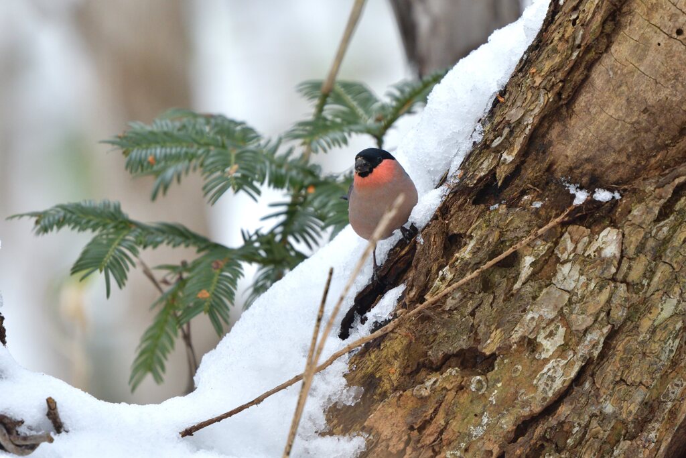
**How wide does the thin bare twig at (388,326) measure? Reply in plain English.**
About 5 mm.

**Compute the depth of the thin bare twig at (388,326) in camera coordinates. Reply in plain English.**
I'd estimate 816 mm.

**What's the span of the thin bare twig at (388,326) along its longest direction? Reply in plain English.**
Somewhere around 393 mm.

**need width of the evergreen branch at (113,237)
Reply in plain English.**
It's about 119 mm across.

**Quick check: the bullfinch wider than 100 mm? Reply YES or NO.**
NO

**how far away is the bullfinch from the camera in this shot
Reply in plain English.**
Looks like 922 mm.

**How far away from the viewer does the evergreen branch at (113,237) sit? Reply in plain English.**
Approximately 1186 mm.

